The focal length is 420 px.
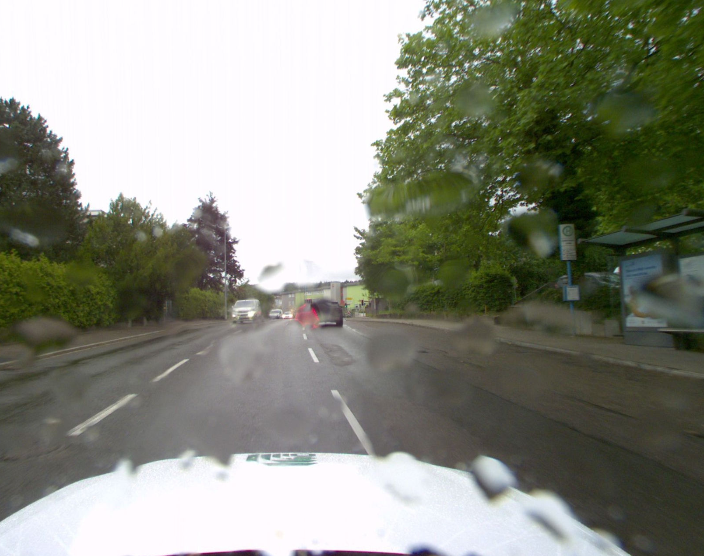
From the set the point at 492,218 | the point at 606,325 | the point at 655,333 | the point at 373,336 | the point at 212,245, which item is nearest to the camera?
the point at 655,333

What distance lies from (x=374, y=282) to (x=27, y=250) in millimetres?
51717

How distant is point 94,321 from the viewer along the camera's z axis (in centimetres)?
1951

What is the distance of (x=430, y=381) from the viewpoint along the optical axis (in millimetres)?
8009

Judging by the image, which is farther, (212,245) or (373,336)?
(212,245)

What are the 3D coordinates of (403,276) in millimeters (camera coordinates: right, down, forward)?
(4212, -67, 40125)

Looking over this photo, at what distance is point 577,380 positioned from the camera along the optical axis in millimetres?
8370

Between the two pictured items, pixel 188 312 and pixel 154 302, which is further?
pixel 188 312

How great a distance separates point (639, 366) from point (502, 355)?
273 cm

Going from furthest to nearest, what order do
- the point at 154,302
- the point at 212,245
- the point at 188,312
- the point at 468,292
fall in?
the point at 212,245 > the point at 188,312 > the point at 154,302 > the point at 468,292

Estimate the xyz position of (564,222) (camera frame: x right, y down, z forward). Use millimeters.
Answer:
(6472, -1690, 14976)

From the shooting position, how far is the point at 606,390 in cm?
751

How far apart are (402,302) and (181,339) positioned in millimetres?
20763

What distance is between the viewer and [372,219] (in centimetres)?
4364

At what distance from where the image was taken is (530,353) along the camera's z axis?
39.6ft

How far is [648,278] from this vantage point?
12.0 m

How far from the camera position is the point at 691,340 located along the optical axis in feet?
37.7

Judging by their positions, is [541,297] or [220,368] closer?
[220,368]

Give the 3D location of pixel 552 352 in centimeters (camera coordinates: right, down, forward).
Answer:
(510, 197, 1233)

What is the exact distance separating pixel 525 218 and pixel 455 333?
19.0 ft

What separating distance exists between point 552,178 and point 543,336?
5413mm

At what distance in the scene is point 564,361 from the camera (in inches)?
437

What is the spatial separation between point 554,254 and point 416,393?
11401mm
